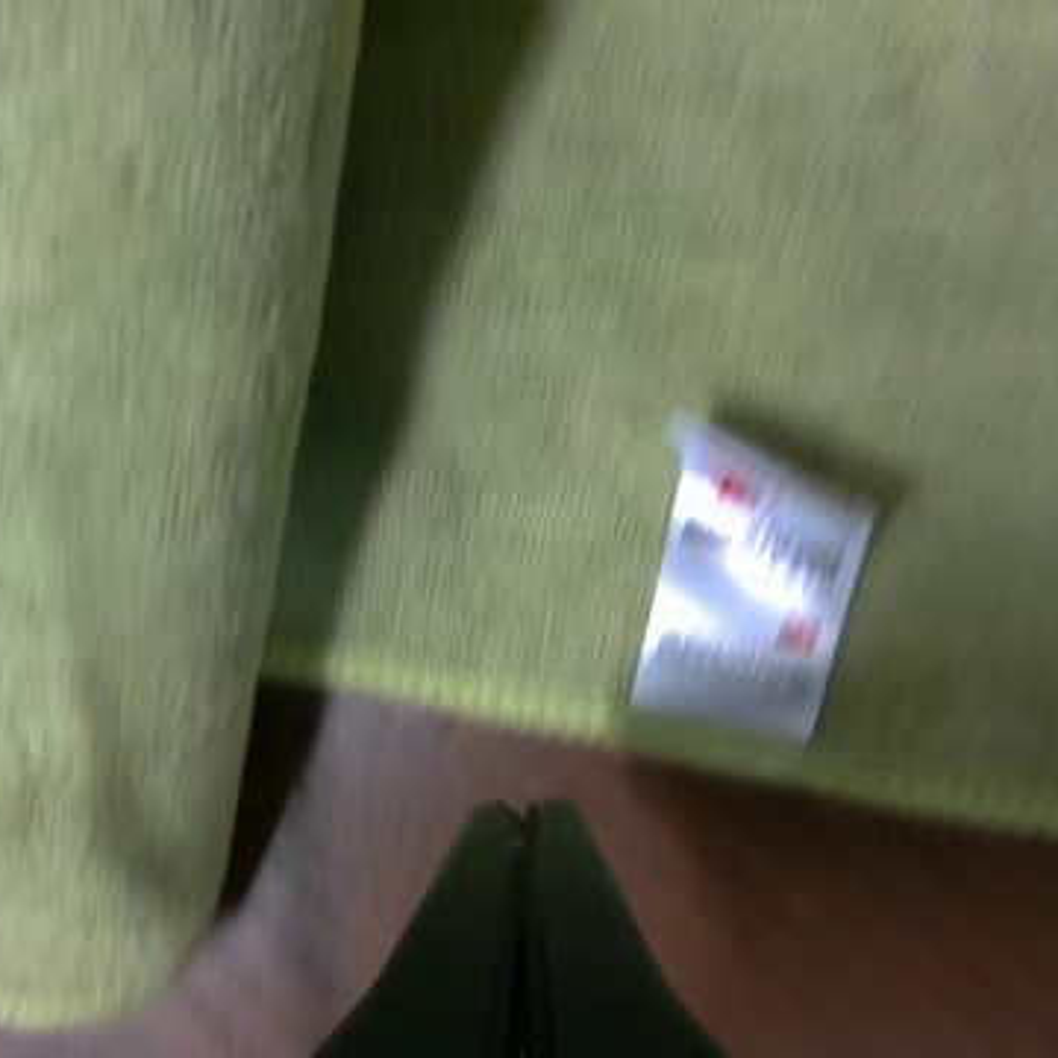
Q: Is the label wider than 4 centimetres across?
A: Nope
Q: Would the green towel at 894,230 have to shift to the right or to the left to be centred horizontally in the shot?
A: Left
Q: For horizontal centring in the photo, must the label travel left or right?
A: Left
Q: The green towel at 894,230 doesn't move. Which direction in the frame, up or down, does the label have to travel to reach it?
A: Up
